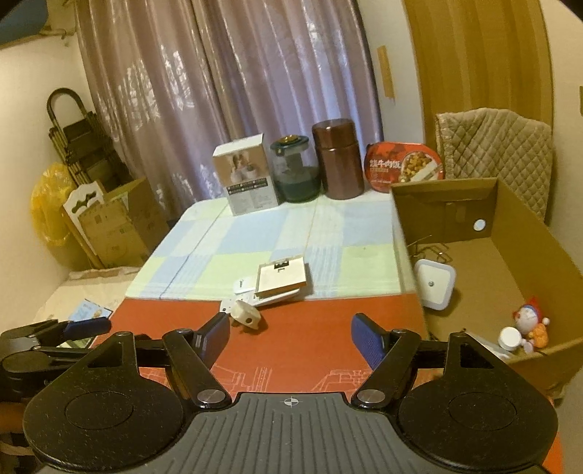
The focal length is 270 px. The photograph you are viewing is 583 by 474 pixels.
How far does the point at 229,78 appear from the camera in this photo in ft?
4.200

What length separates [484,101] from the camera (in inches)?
20.75

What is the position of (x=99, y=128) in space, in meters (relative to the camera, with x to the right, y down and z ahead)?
(-1.448, -0.939, 1.544)

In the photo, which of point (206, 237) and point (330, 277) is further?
point (206, 237)

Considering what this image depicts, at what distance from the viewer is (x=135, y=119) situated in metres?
1.491

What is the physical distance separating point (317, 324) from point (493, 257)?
33.8 centimetres

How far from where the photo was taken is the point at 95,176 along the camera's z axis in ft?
4.914

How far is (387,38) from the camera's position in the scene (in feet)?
2.238

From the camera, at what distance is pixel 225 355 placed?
1.260 feet

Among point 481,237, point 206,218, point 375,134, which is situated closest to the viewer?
point 481,237

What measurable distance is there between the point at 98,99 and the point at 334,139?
194.4 centimetres

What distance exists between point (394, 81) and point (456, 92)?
12.99 inches

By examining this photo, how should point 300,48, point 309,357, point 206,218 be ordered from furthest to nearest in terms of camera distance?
point 300,48, point 206,218, point 309,357

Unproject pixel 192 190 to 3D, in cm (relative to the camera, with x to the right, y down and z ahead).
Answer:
(-69.0, -43.5, 181.2)

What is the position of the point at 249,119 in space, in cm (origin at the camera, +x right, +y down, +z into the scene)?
(-23.4, -77.0, 143.8)

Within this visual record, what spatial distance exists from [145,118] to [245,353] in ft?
5.802

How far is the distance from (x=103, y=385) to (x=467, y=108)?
2.786 feet

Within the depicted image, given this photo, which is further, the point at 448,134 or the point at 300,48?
the point at 300,48

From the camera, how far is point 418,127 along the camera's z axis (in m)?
0.674

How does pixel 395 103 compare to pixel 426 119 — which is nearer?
pixel 426 119

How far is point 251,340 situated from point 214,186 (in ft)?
5.049

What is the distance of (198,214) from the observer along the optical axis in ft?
2.671

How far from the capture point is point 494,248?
40.5cm
